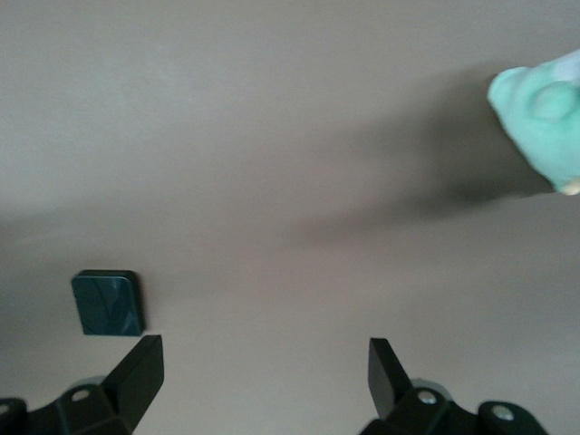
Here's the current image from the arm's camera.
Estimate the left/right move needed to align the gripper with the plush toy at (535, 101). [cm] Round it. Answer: 19 cm to the right
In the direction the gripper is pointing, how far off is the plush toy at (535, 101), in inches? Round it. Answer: Approx. 4 in
